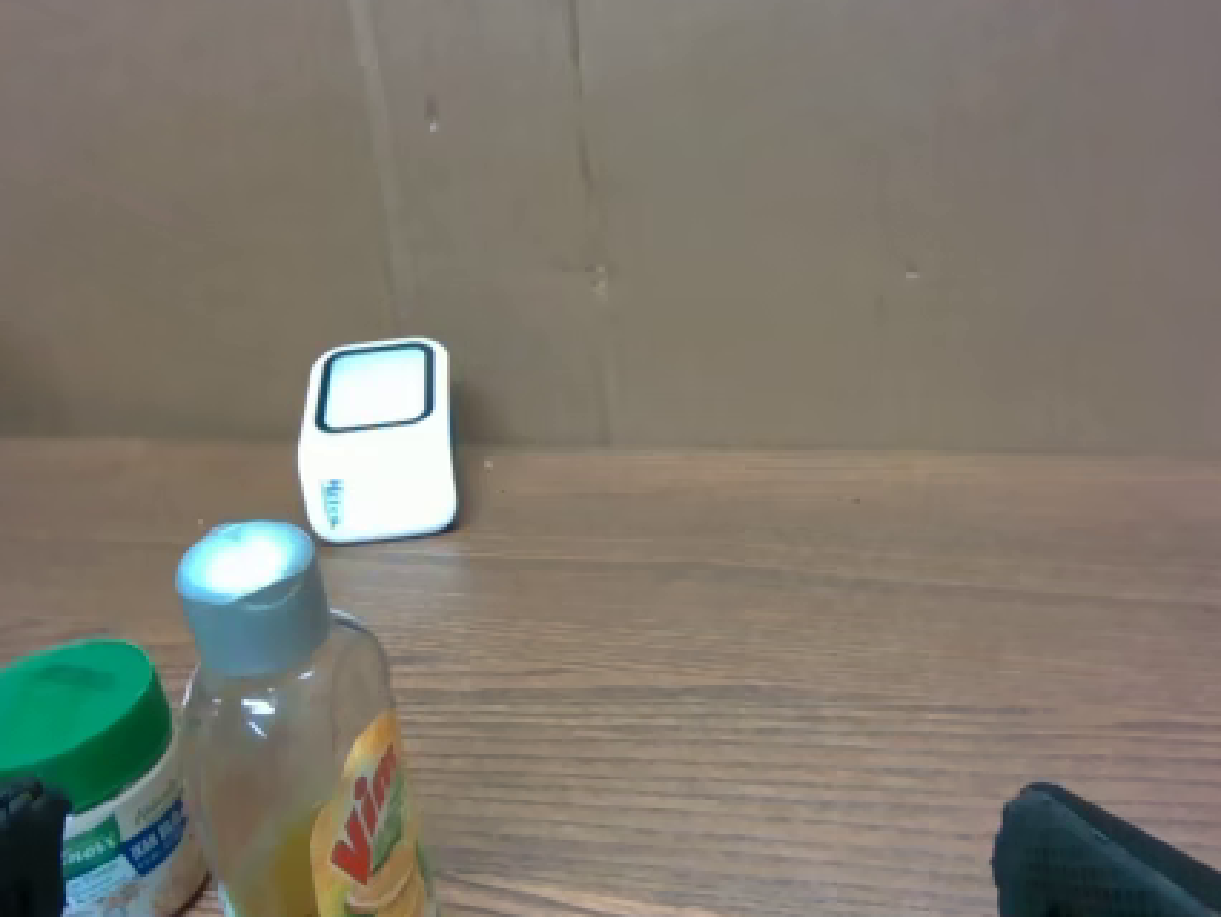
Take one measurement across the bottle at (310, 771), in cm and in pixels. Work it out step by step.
True span ≈ 5.3 cm
Edge pixels: (186, 801), (403, 749)
Span in the image = √((403 - 186)² + (801 - 749)²) = 223 px
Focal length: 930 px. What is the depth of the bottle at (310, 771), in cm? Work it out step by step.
Distance = focal length × true span / span in the image = 930 × 5.3 / 223 = 22.1 cm
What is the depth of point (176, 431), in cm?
77.8
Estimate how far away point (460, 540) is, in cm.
54.9
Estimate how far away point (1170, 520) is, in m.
0.488
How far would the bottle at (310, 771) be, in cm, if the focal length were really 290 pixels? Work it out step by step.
Distance = focal length × true span / span in the image = 290 × 5.3 / 223 = 6.9 cm
